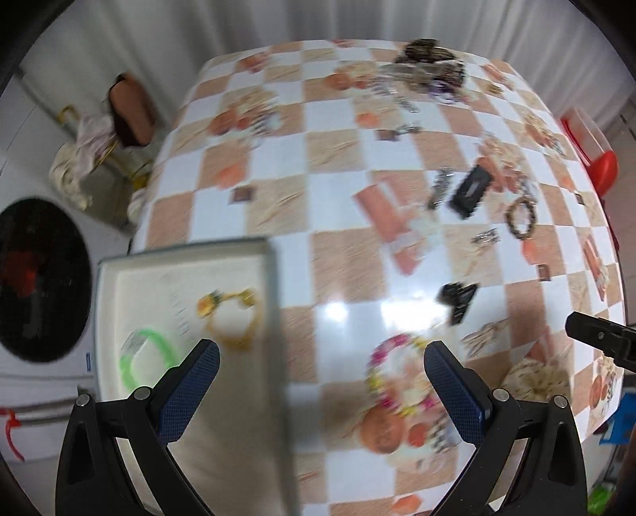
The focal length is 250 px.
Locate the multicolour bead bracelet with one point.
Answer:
[393,373]

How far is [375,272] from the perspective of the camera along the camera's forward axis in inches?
8.28

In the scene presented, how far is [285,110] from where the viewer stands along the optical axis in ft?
0.88

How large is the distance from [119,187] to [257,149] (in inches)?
49.25

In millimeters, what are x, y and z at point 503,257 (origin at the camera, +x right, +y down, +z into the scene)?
(192, -15, 206)

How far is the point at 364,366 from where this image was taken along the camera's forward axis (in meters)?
0.19

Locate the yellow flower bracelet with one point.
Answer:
[230,317]

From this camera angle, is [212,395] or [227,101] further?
[227,101]

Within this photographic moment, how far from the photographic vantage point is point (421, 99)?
0.880 ft

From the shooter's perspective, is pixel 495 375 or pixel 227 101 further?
pixel 227 101

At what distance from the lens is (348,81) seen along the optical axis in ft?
0.93

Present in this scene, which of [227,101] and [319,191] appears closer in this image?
[319,191]

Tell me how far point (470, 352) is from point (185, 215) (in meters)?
0.32

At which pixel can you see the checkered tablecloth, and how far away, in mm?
[341, 198], 230 mm

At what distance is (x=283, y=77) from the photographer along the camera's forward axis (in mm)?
294

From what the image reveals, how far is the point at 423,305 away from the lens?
20.0 cm

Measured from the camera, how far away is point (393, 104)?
0.869 ft

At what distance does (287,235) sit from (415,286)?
125mm

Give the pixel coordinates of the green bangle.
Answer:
(148,353)

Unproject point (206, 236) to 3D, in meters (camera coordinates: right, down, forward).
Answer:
(-0.114, -0.034, 0.226)

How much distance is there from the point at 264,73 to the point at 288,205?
0.28 m
